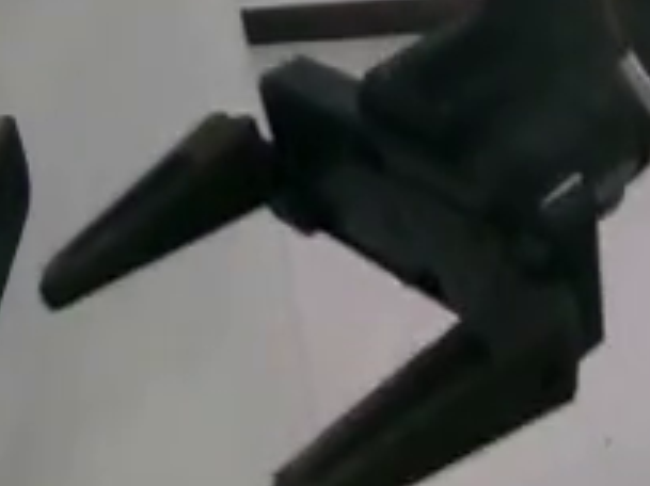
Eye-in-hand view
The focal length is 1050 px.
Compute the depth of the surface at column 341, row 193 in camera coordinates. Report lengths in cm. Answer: Its depth is about 27.5 cm.
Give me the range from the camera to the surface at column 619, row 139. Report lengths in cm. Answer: That's 23.3 cm.
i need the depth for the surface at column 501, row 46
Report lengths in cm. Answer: 23.2 cm from the camera.
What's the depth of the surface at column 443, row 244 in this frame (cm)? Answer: Roughly 24.8 cm.
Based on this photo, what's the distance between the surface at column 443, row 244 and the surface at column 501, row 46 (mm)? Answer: It's about 48 mm.
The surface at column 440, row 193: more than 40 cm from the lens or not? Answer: no
